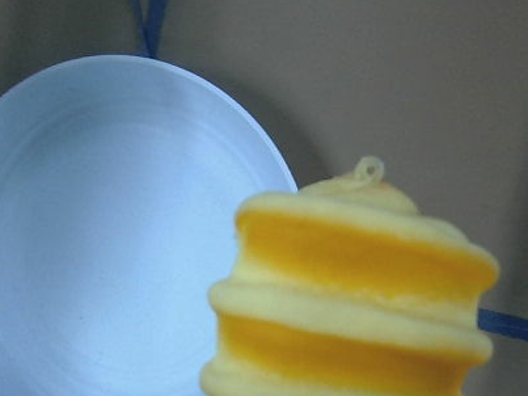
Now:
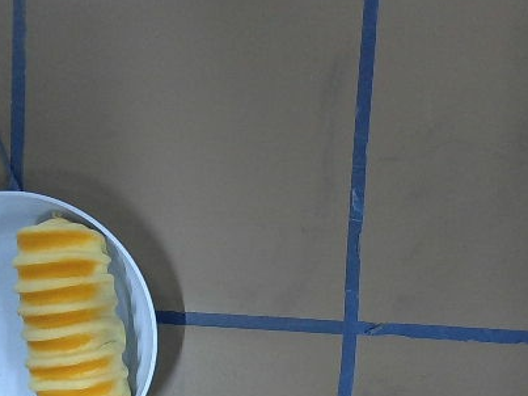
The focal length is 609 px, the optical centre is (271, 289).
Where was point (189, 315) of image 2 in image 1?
hidden
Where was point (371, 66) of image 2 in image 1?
out of view
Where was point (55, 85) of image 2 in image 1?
out of view
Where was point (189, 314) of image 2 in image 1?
hidden
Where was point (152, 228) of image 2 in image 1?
[326, 149]
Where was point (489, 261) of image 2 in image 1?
out of view
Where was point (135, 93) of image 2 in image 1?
out of view
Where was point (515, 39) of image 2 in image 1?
out of view
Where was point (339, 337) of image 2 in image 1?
out of view
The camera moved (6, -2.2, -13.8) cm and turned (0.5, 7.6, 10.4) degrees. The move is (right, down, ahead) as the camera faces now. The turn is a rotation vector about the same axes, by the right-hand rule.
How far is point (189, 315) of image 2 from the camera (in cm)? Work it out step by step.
In image 1: hidden, so can't triangulate
Depth ~ 44.2 cm
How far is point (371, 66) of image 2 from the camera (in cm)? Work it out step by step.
In image 1: out of view, so can't triangulate
Depth ~ 41.5 cm
